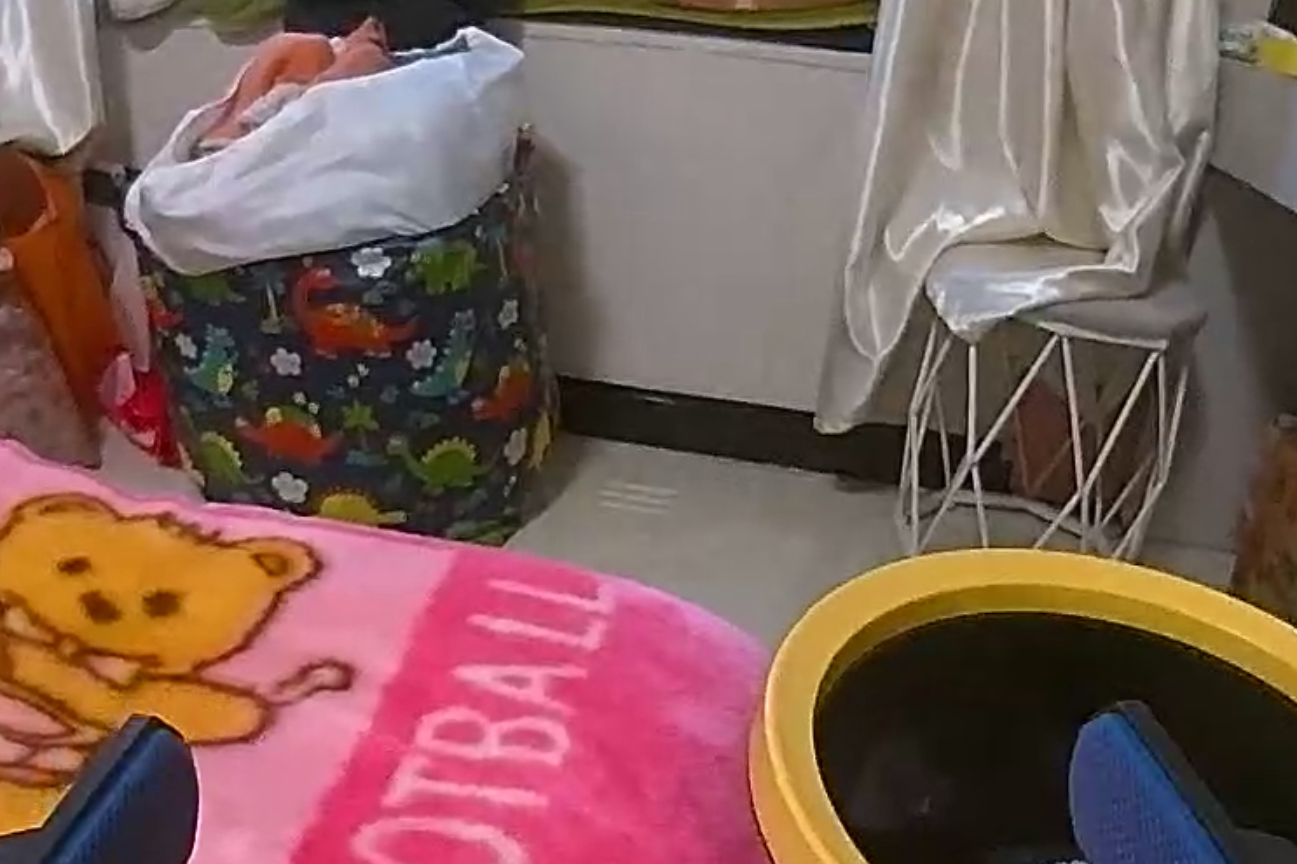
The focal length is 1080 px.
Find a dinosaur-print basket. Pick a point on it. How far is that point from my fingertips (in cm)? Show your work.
Where the fingertips would meet: pixel (617, 718), depth ≈ 13.1 cm
Dinosaur-print basket: pixel (383, 379), depth ≈ 123.5 cm
Forward = object depth − fingertip depth = 123.5 − 13.1 = 110.4 cm
Right of the fingertips ≈ -27.6 cm
Down from the fingertips ≈ -10.3 cm
Straight-line distance = √(forward² + right² + down²) = √(110.4² + (-27.6)² + (-10.3)²) = 114.3 cm
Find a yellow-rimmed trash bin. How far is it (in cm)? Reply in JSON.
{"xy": [927, 702], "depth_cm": 43.4}
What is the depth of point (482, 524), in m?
1.388
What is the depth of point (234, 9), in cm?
156.5
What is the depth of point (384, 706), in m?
0.371
